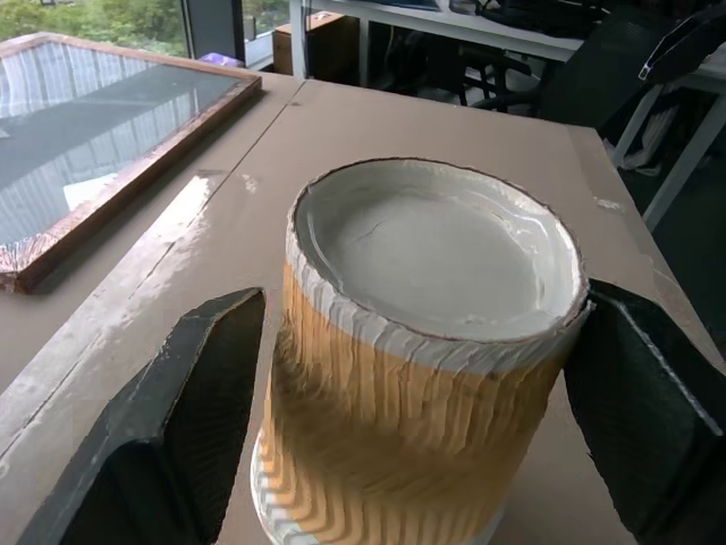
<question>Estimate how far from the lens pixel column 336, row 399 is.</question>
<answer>about 7.7 centimeters</answer>
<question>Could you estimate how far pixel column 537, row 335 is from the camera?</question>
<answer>about 6.9 centimeters</answer>
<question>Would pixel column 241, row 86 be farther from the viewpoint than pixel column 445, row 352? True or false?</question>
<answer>true</answer>
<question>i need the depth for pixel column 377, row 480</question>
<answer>about 8.0 centimeters</answer>
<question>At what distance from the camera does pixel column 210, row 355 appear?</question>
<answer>about 7.1 centimeters</answer>
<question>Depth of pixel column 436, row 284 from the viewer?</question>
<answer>about 7.8 centimeters</answer>
